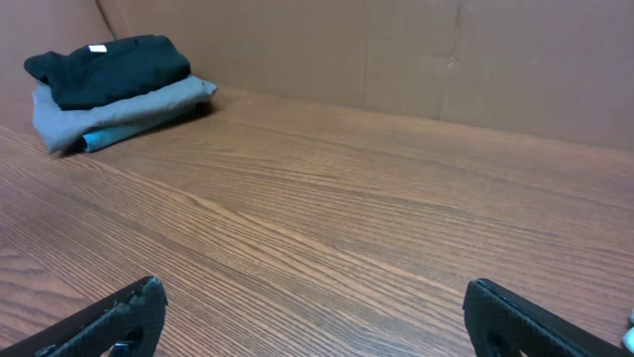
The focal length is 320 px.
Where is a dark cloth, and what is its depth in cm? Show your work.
Pixel: (93, 78)
Edges: (49, 84), (186, 59)
Span in pixels = sqrt((186 - 49)^2 + (84 - 59)^2) = 139 px
Real span: about 23.9 cm
Distance = focal length * real span / span in pixels = 320 * 23.9 / 139 = 55.0 cm
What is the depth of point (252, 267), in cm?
32.2
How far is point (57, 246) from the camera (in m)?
0.36
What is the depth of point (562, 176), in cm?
43.2
